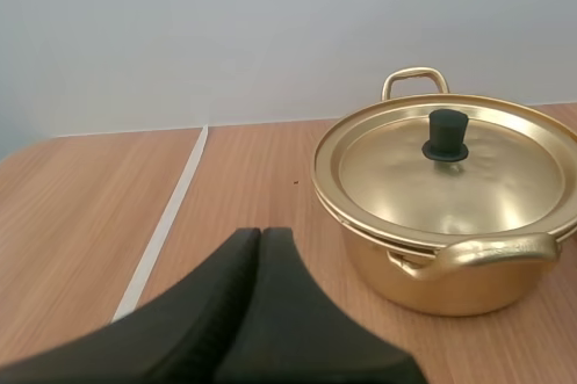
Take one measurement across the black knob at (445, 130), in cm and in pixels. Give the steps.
Real size ≈ 3.2 cm
Endpoints: (445, 109), (445, 161)
Size in pixels = 161 - 109 = 52 px
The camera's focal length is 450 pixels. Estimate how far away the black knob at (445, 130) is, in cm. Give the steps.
Distance from the camera = focal length * real size / size in pixels = 450 * 3.2 / 52 = 27.7 cm
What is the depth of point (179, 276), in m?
0.314
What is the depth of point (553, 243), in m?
0.192
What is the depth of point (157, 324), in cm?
7.1
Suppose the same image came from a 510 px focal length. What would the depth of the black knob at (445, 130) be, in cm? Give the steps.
Distance from the camera = focal length * real size / size in pixels = 510 * 3.2 / 52 = 31.4 cm
